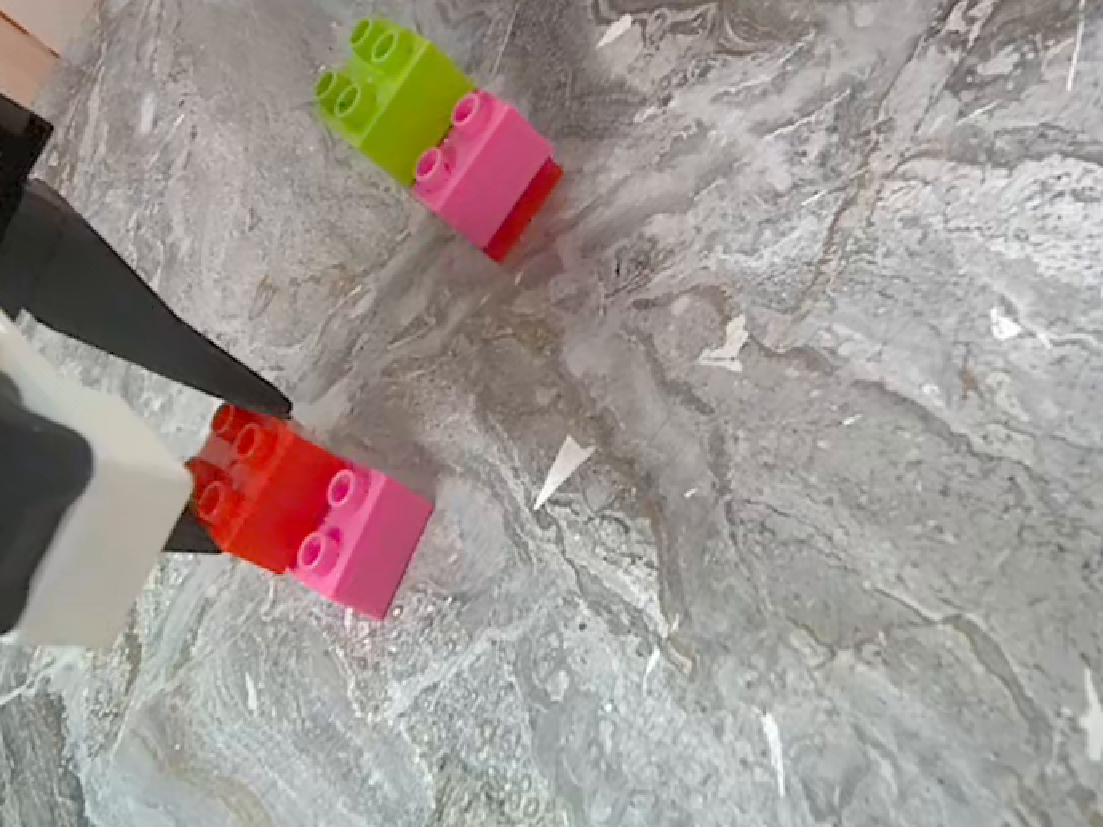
<question>If the image is read out row by row starting from the top, is the lime green brick at (387, 103) reached after the pink brick at (378, 517)?</question>
<answer>no</answer>
<question>If you crop this photo a little at a time from the top edge, which of the lime green brick at (387, 103) or the pink brick at (378, 517) gets cut off first?</question>
<answer>the lime green brick</answer>
